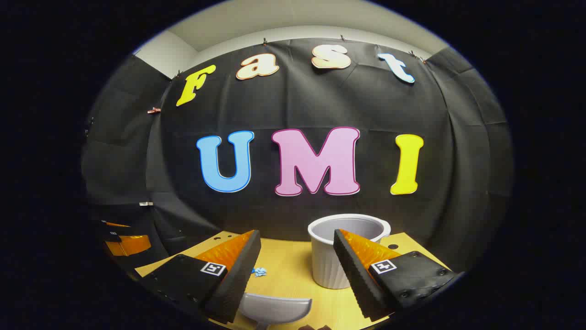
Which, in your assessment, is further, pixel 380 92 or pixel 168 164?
pixel 168 164

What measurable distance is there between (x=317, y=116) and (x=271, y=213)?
0.428m

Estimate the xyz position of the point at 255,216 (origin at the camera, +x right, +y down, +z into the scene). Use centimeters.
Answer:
(-15.0, 21.1, 53.6)

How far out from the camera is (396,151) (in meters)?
0.425

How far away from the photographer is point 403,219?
437 mm

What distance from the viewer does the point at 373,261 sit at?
73mm

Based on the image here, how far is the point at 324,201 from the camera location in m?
0.483

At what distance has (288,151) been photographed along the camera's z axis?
1.570ft

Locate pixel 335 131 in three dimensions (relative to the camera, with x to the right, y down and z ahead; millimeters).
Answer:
(133, -136, 444)

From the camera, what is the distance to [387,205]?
0.446m

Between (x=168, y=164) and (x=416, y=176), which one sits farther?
(x=168, y=164)

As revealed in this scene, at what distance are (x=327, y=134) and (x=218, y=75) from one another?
2.013 ft

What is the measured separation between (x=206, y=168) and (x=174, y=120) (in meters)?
0.395

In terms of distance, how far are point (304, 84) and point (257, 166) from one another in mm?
379

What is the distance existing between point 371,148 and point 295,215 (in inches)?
14.93

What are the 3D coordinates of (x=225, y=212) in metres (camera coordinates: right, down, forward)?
(-0.294, 0.216, 0.556)

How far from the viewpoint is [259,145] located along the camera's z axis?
50.1cm

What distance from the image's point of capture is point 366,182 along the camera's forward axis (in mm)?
454

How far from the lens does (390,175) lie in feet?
1.440

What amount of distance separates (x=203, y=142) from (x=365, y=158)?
628mm
